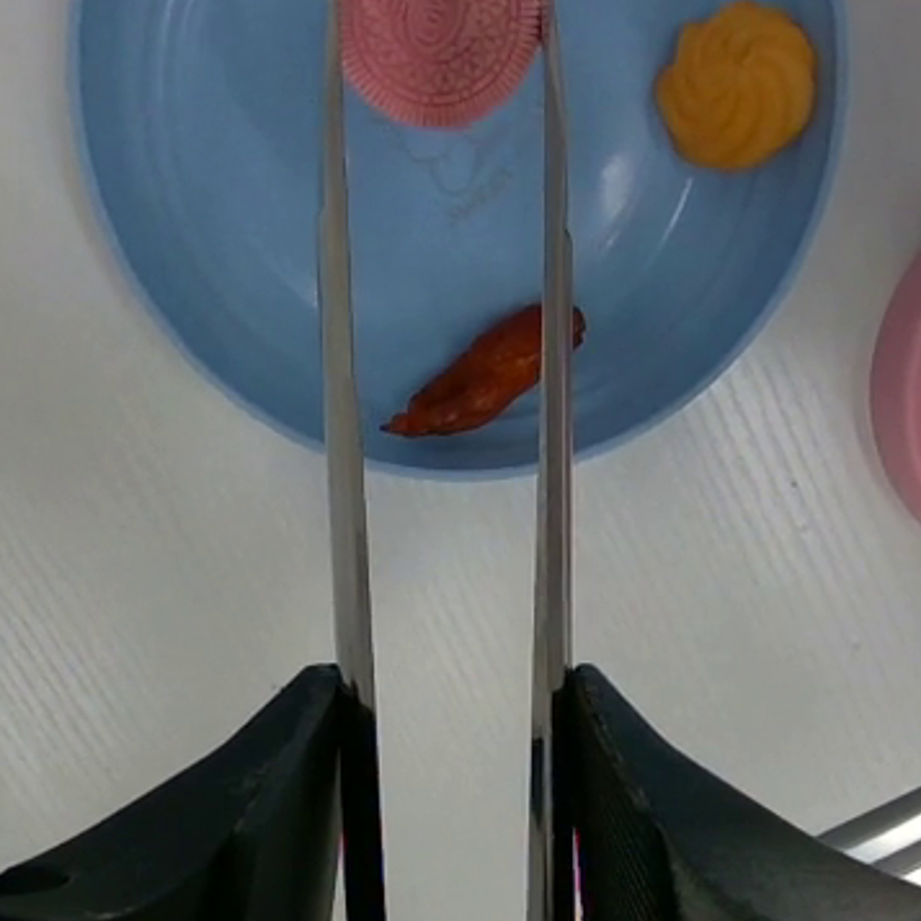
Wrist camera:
gap fingertips the pink disc at (439, 16): 14 cm
gripper tip distance to the orange biscuit at (736, 83): 20 cm
